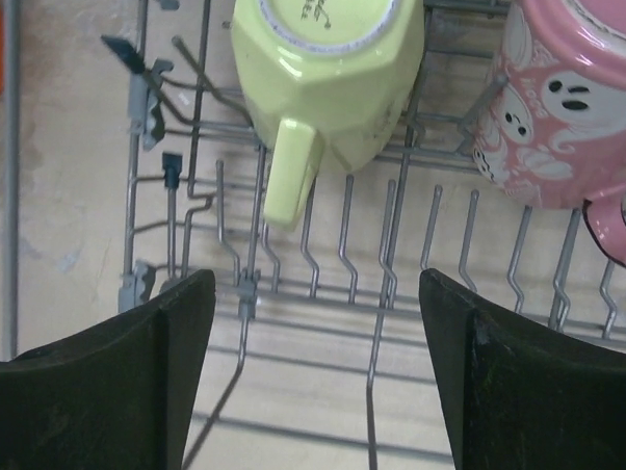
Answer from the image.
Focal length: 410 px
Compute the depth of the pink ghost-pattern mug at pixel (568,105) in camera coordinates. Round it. The pink ghost-pattern mug at pixel (568,105) sits about 14 cm away.
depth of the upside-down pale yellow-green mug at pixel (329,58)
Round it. 13 cm.
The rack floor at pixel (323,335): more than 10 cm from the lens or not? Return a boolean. True
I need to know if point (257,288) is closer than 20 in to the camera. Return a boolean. True
